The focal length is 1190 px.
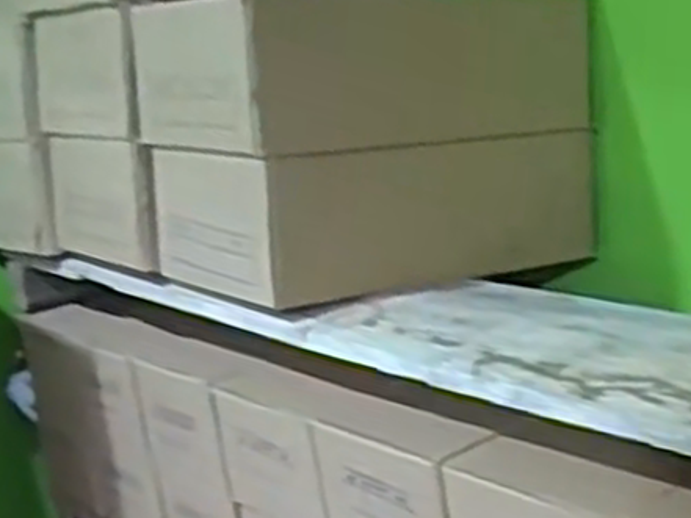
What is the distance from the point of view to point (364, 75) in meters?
0.900

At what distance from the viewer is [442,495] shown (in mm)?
735

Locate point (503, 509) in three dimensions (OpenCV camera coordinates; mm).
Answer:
(92, 145, 694)

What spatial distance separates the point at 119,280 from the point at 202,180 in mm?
238

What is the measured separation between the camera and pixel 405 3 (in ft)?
2.974

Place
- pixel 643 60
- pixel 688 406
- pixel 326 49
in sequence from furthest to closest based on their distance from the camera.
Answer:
pixel 643 60
pixel 326 49
pixel 688 406

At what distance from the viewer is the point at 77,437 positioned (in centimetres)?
125.0

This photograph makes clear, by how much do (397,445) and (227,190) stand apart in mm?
242

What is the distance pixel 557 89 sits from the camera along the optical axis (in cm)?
100.3

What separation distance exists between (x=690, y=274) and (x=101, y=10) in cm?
54.7

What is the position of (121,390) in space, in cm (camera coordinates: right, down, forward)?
(-20.7, 12.1, 111.9)

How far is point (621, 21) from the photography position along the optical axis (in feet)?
3.195

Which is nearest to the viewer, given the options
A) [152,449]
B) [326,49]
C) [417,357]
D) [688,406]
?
[688,406]

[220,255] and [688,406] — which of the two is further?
[220,255]

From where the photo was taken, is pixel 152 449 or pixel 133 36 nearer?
pixel 133 36

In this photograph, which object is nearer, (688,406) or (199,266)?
(688,406)

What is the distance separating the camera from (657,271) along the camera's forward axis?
1010 millimetres

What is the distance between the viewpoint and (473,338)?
0.767 meters

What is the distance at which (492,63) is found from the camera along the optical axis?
0.970 metres

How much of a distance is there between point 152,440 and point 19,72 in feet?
1.238

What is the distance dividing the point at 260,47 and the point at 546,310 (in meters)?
0.266

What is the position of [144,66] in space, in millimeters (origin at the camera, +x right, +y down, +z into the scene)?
(-158, -153, 950)

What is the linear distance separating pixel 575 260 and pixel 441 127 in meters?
0.195
